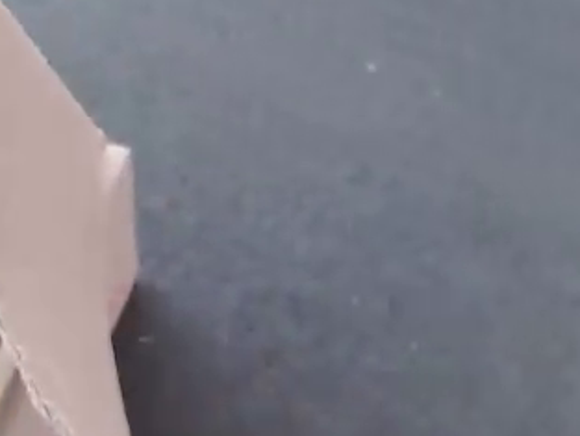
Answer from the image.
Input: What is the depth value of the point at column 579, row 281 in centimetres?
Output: 34.4 centimeters
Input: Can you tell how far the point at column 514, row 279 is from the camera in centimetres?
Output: 34.1 centimeters
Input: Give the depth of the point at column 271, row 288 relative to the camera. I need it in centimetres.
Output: 33.0 centimeters
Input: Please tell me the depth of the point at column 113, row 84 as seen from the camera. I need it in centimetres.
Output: 35.6 centimeters
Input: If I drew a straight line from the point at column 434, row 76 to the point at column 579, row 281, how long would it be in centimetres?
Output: 9.3 centimeters
